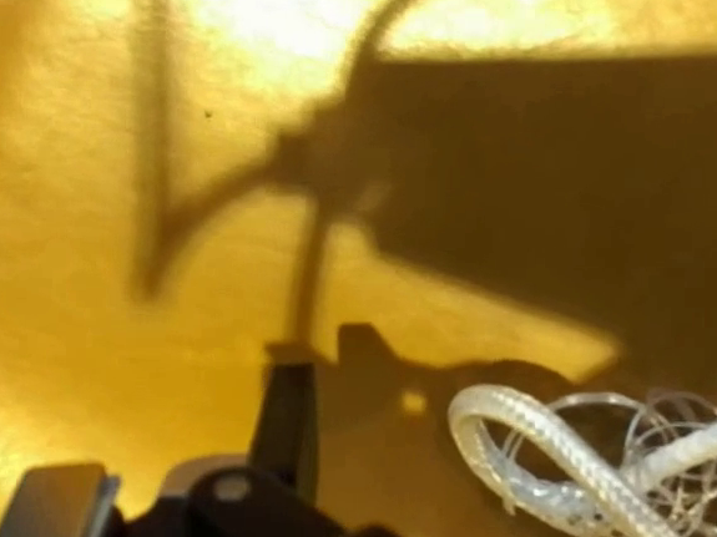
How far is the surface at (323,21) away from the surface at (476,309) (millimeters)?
around 67 mm
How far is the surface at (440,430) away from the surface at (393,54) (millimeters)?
around 78 mm
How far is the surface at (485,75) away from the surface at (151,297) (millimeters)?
around 86 mm
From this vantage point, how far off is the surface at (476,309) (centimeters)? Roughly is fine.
around 19 cm
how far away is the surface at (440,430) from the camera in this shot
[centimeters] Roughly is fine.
around 19 cm
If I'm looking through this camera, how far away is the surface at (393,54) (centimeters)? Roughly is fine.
around 19 cm
